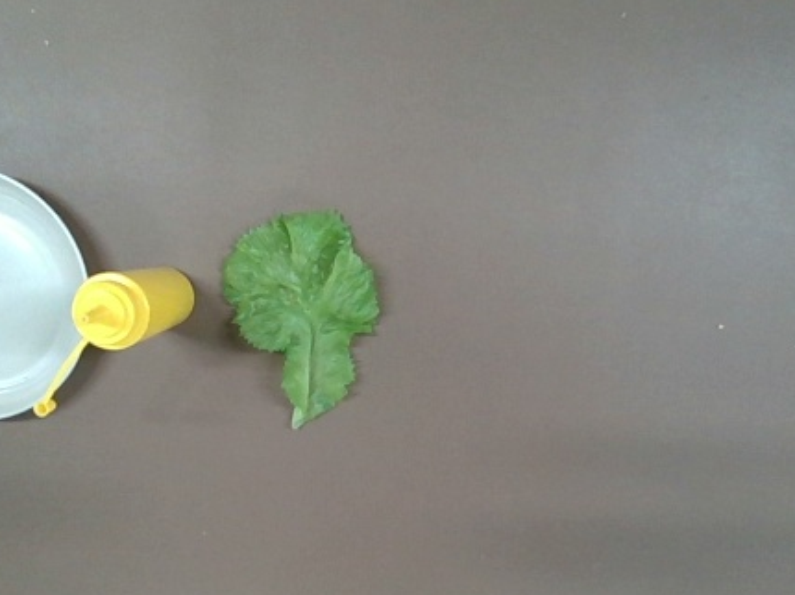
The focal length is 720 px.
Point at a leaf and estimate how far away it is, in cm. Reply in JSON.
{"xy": [298, 289], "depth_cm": 55.5}
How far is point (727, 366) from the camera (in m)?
0.572
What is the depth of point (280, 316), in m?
0.557
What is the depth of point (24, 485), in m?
0.608
